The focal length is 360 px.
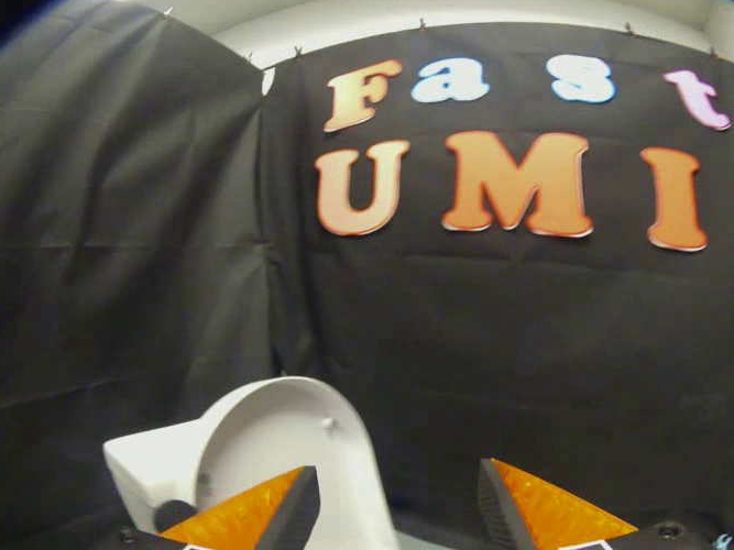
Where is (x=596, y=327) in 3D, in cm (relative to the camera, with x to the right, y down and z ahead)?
(60.5, 13.9, 80.5)

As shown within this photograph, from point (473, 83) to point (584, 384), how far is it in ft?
3.887

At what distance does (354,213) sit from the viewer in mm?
1251

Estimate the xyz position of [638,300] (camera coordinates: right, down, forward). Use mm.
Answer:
(705, 49, 750)

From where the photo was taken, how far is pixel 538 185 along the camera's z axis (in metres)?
0.922

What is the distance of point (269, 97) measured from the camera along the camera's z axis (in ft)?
5.112

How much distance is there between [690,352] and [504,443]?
63.6 centimetres

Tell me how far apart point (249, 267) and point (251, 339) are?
30.6 centimetres

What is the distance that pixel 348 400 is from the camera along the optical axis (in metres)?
1.224

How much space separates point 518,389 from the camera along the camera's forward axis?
2.964ft

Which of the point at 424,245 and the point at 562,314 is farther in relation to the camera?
the point at 424,245

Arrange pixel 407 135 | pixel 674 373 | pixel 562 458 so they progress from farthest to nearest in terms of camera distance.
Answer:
pixel 407 135, pixel 562 458, pixel 674 373

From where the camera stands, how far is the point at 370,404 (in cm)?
117.3

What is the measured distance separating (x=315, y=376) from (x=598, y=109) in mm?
1471

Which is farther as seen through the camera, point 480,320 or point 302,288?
point 302,288

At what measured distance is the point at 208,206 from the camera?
1214 mm

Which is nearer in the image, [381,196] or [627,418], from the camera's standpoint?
[627,418]

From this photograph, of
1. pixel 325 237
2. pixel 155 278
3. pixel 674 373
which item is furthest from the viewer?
pixel 325 237

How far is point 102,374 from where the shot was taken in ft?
2.584

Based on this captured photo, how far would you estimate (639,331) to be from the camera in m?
0.739

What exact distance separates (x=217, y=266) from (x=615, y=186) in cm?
129.8

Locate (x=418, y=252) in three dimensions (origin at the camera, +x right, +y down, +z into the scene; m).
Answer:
(0.157, -0.082, 1.102)

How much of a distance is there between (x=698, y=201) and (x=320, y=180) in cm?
128.9
